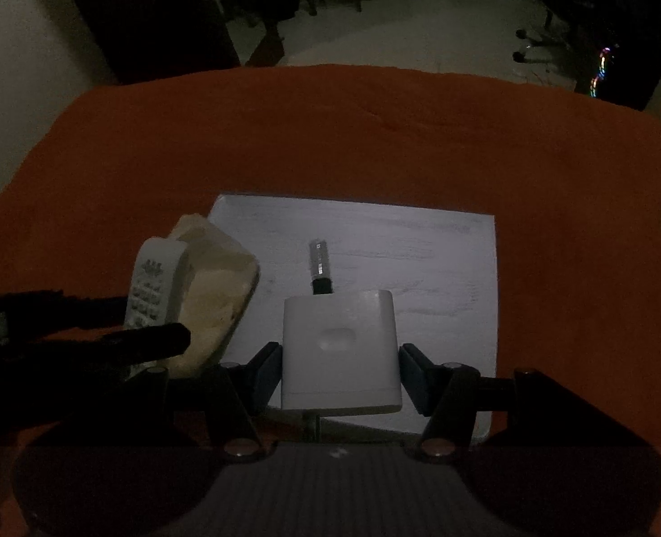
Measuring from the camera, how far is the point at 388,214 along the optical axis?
1.097ft

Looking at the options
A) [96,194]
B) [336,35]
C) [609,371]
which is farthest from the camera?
[336,35]

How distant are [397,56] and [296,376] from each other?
1639 mm

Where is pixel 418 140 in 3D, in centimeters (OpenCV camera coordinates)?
(12.0, -17.7, 43.1)

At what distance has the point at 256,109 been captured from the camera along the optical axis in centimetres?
53.3

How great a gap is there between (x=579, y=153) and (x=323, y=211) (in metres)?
0.383

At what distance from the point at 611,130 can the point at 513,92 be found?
0.187 meters

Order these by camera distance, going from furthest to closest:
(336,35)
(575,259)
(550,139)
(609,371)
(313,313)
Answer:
1. (336,35)
2. (550,139)
3. (575,259)
4. (609,371)
5. (313,313)

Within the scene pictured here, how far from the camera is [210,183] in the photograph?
18.11 inches

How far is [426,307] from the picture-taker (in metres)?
0.280

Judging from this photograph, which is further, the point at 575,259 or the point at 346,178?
the point at 346,178

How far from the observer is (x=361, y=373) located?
4.49 inches

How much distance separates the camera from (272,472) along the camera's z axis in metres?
0.050

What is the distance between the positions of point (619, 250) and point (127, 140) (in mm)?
857

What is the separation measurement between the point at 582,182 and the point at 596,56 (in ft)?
3.251

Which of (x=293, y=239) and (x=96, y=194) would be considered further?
(x=96, y=194)

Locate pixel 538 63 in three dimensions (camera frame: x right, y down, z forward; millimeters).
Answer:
(984, -995, 1173)

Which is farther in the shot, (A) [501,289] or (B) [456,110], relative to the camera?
(B) [456,110]

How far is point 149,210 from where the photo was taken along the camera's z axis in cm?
45.5

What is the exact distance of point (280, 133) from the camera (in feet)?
1.595

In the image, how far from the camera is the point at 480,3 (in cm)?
162.1

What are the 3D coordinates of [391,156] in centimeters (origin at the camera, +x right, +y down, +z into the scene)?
(7.9, -14.8, 42.4)

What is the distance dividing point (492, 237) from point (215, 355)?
278 mm
